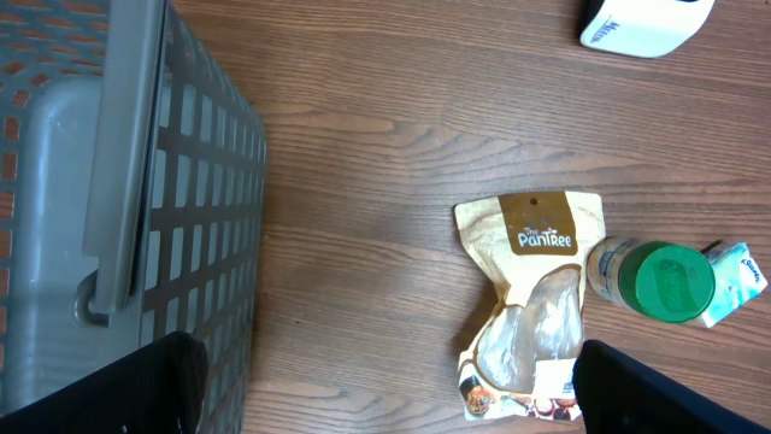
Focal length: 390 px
end effector proximity winner the grey basket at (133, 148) vs the green cap = grey basket
